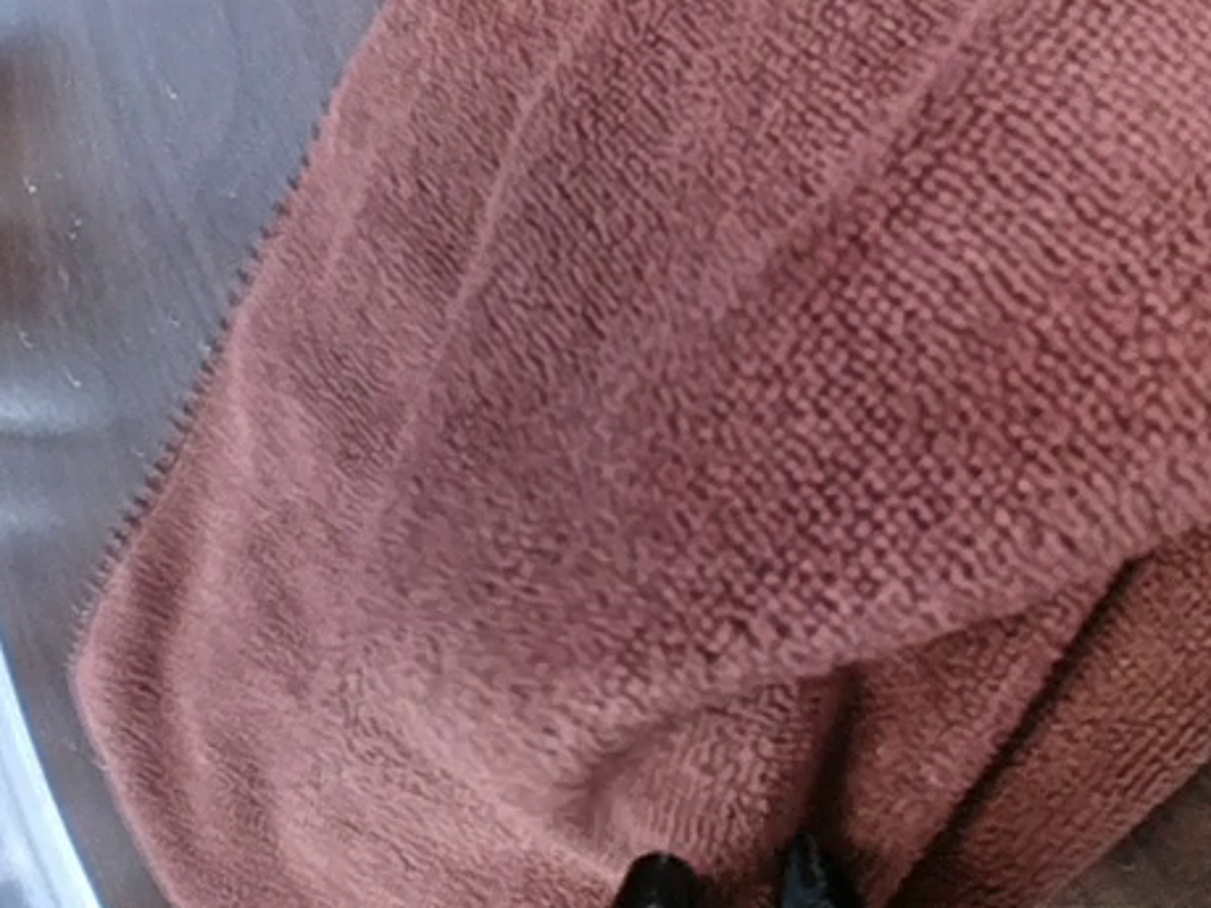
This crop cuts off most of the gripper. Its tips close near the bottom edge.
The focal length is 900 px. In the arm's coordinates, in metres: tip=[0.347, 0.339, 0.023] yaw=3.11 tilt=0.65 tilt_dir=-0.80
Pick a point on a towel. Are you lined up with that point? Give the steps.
Towel: pixel (896, 275)
Spot straight below the gripper: (738, 893)
Offset right in the image ≈ 0.025 m
Offset up in the image ≈ 0.064 m
Image right, in the arm's axes = (cos(yaw), sin(yaw)) = (cos(3.11), sin(3.11)) = (-1.000, 0.032)
Image up, in the arm's axes = (-sin(yaw), cos(yaw)) = (-0.032, -1.000)
Move = offset right × image right + offset up × image up = 0.025 × (-1.000, 0.032) + 0.064 × (-0.032, -1.000) = (-0.027, -0.063) m
Goal = tip + move = (0.347, 0.339) + (-0.027, -0.063) = (0.320, 0.276) m
Length of the move = √((-0.027)² + (-0.063)²) = 0.069 m
Lined up (within 0.02 m)? 0.069 ≥ 0.02, so no
